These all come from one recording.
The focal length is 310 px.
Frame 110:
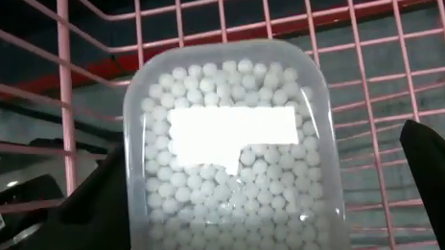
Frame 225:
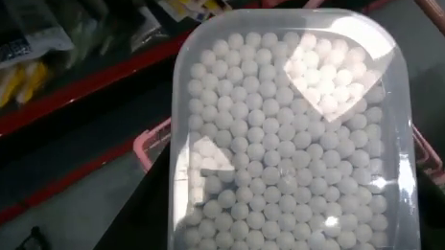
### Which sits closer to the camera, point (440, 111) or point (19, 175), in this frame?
point (19, 175)

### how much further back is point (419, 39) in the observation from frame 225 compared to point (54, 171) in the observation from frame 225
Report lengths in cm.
~63.5 centimeters

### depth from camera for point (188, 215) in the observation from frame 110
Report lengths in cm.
~9.3 centimeters

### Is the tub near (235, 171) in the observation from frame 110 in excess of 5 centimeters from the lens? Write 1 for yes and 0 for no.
1

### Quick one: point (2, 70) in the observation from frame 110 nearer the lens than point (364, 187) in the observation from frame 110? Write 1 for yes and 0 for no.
0

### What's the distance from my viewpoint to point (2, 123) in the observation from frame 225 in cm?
~72.5 centimeters

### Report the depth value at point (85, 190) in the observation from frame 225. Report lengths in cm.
~113.8 centimeters

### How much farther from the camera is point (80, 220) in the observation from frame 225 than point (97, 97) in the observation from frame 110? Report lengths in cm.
19.3 centimeters

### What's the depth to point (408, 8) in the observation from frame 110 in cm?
~70.4 centimeters

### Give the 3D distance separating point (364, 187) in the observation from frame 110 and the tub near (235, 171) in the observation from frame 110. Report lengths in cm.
~67.7 centimeters

